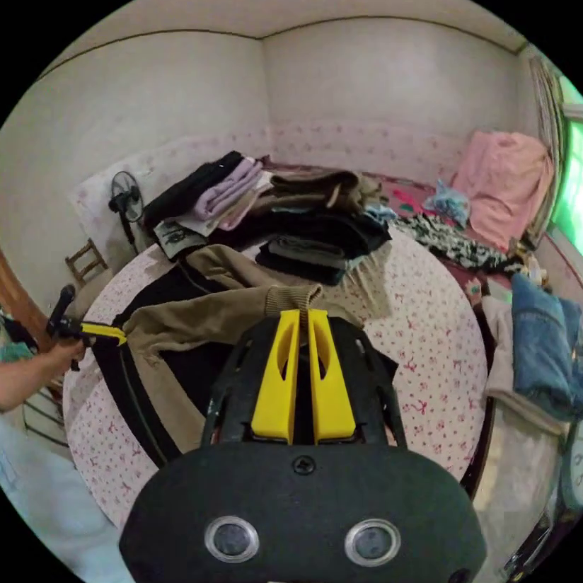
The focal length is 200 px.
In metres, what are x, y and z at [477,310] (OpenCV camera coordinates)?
(0.639, 0.048, 0.490)

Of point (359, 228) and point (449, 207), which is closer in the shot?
point (359, 228)

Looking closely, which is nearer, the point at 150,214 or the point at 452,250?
the point at 150,214

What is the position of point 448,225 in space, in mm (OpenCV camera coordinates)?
(893, -407, 895)

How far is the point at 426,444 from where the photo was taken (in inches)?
8.39

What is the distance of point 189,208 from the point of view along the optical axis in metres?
0.505

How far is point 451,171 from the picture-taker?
1.578m

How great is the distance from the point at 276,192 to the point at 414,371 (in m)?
0.475

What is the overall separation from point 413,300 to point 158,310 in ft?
2.018

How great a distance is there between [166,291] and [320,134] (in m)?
2.694

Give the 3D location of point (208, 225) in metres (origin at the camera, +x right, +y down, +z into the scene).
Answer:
(-0.253, -0.205, 0.561)

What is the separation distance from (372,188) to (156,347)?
1.986 feet

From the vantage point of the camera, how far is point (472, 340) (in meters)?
0.340

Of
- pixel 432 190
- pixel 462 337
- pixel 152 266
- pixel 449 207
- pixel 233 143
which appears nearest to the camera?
pixel 462 337

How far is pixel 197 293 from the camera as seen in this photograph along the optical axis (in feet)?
1.670

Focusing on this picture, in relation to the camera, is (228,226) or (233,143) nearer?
(228,226)

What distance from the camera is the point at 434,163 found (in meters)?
1.651

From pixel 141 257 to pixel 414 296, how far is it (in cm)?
106.8

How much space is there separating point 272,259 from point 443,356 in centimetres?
49.5

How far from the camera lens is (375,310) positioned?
43.4cm

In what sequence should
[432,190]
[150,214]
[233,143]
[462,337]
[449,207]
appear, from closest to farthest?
1. [462,337]
2. [150,214]
3. [449,207]
4. [432,190]
5. [233,143]

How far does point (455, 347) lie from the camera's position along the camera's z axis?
337 millimetres

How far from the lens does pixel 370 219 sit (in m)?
0.362
